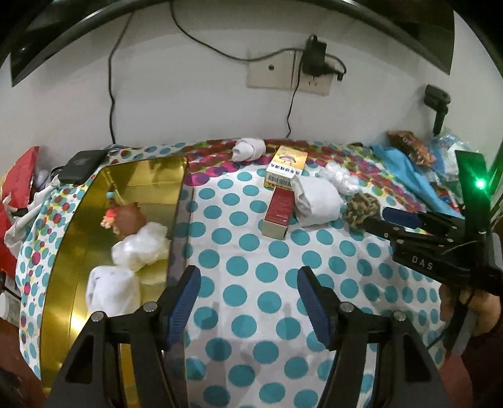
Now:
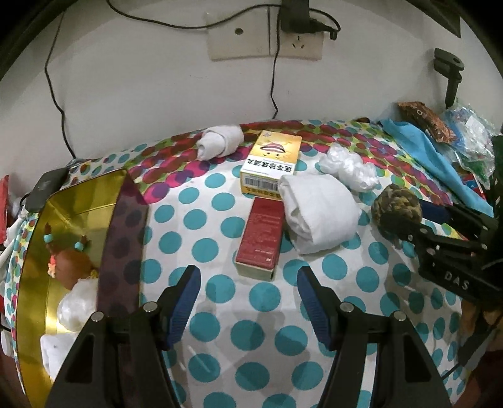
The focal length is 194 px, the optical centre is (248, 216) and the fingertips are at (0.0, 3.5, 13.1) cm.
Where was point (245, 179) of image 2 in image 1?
[268, 176]
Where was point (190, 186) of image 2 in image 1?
[225, 178]
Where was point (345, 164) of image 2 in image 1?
[337, 175]
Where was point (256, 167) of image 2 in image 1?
[276, 169]
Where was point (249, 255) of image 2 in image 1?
[272, 217]
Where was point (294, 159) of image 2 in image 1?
[301, 167]
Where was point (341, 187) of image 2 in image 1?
[332, 187]
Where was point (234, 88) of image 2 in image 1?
[261, 111]
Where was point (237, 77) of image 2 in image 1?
[264, 103]
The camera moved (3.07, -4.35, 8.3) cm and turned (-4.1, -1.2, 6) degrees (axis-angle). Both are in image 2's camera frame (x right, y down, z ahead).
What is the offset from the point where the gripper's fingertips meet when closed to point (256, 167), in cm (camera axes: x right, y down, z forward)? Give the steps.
Same point in image 1: (276, 169)
Lens distortion: too large to triangulate
Depth ≈ 18.1 cm
Right of the camera = (x − centre x) × depth ÷ focal length = (256 − 248) × 18.1 ÷ 194 = 0.7 cm
Down from the camera = (y − centre y) × depth ÷ focal length = (167 − 216) × 18.1 ÷ 194 = -4.6 cm
Offset = (right, down, depth) − fingertips = (0.7, -4.6, 18.1) − (0.0, 3.5, 13.1) = (0.7, -8.1, 5.0) cm
Would closing now pinch that exact spot? no
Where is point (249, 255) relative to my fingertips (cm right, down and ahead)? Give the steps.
Same point in image 1: (272, 217)
Lens distortion: small
With the camera's turn undone = (272, 217) rotated by (4.1, 1.2, -6) degrees = (275, 200)
Parallax in y = 200 − 255 = -55 px
Pixels from centre = 200 − 216 = -16 px
Depth = (focal length × move down − pixels from centre × move ahead) ÷ parallax = (194 × (-4.35) − (-16) × 8.3) ÷ (-55) = (-843.9 − (-132.8)) ÷ (-55) = -711.1 ÷ (-55) = 12.9 cm
Right of the camera = (x − centre x) × depth ÷ focal length = (249 − 248) × 12.9 ÷ 194 = 0.1 cm
Down from the camera = (y − centre y) × depth ÷ focal length = (255 − 216) × 12.9 ÷ 194 = 2.6 cm
Offset = (right, down, depth) − fingertips = (0.1, 2.6, 12.9) − (0.0, 3.5, 13.1) = (0.1, -0.9, -0.2) cm
Would closing now pinch that exact spot? yes
